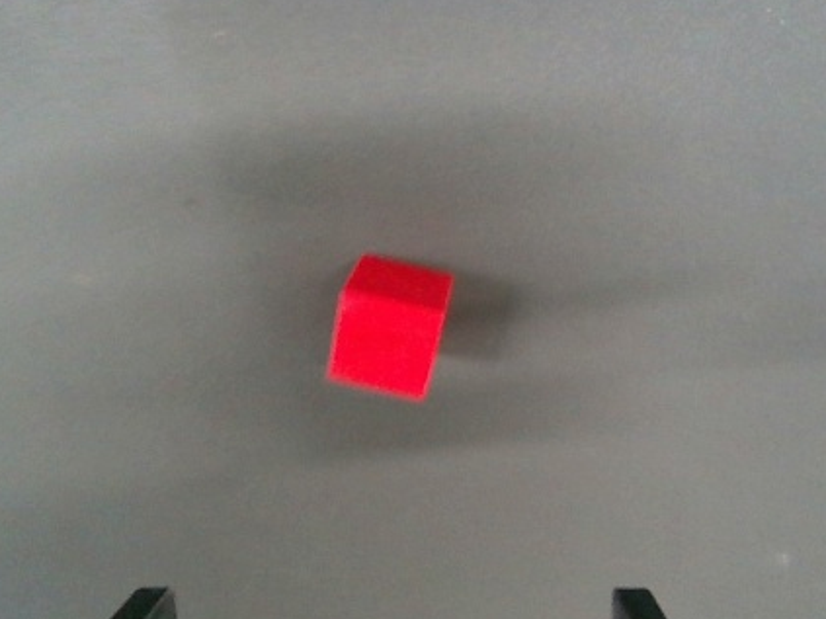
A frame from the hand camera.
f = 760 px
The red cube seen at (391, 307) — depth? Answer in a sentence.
The camera is separated from the red cube seen at (391, 307) by 25 centimetres.
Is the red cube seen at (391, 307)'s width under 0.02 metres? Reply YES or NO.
NO.
